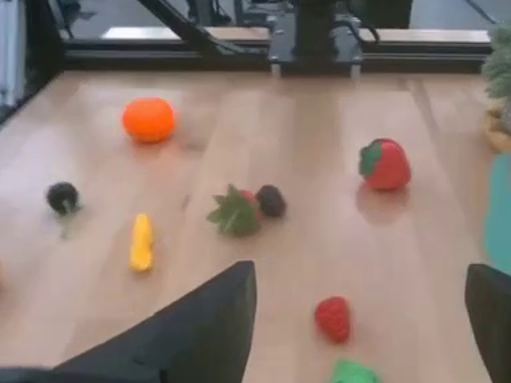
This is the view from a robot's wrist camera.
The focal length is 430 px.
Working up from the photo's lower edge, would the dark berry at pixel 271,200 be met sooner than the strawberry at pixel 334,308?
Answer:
No.
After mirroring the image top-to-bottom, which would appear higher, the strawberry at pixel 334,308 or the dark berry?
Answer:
The strawberry.
